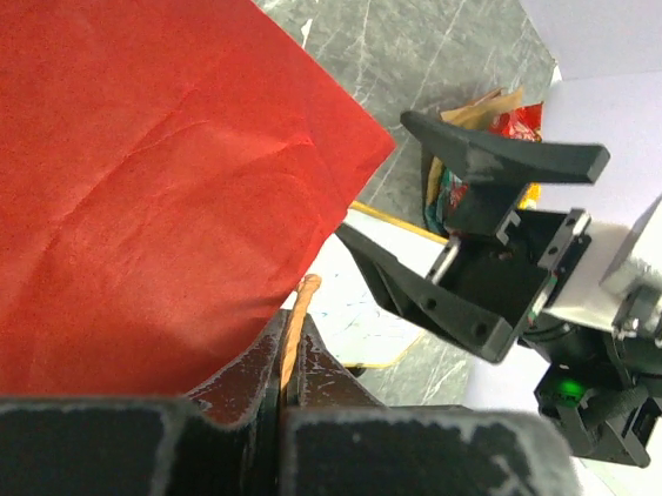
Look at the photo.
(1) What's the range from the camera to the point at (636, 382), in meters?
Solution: Its depth is about 0.298 m.
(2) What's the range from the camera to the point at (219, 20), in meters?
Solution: Its depth is about 0.193 m.
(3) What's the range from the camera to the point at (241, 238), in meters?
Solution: Its depth is about 0.164 m.
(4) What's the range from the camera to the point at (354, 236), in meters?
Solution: Its depth is about 0.281 m.
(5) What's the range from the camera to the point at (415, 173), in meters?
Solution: Its depth is about 0.667 m.
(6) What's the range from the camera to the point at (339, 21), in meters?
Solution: Its depth is about 0.520 m.
